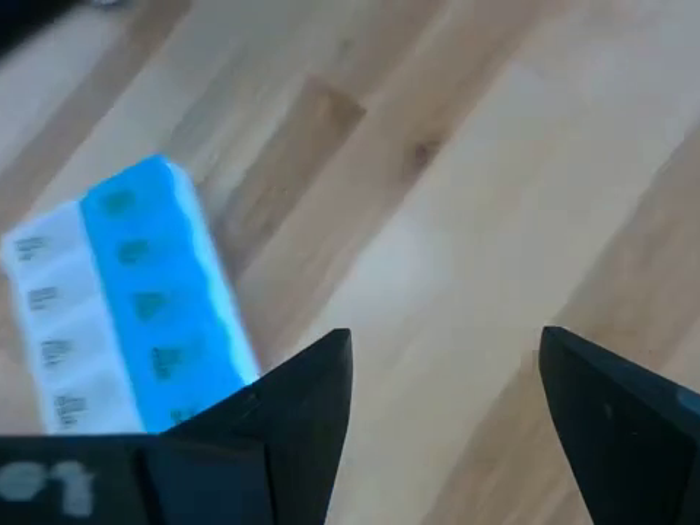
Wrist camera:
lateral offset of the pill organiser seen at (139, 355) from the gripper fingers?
12.4 cm left.

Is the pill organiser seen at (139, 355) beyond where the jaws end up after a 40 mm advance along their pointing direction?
Yes.

